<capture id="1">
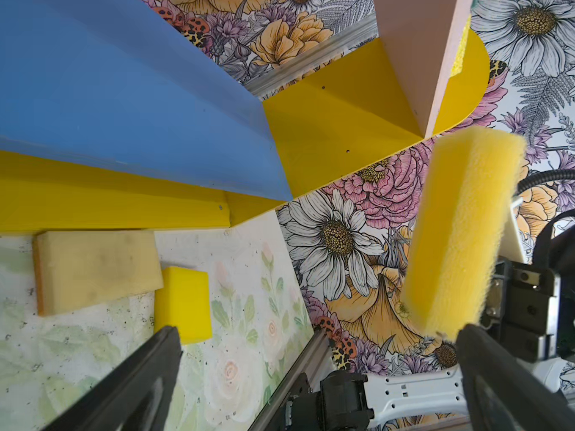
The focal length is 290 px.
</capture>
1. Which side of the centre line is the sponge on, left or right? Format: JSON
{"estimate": "right"}
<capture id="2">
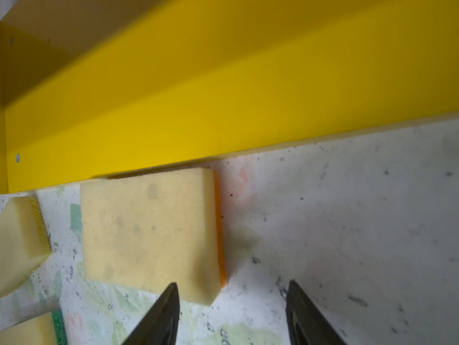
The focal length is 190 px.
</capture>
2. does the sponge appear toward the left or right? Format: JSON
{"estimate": "left"}
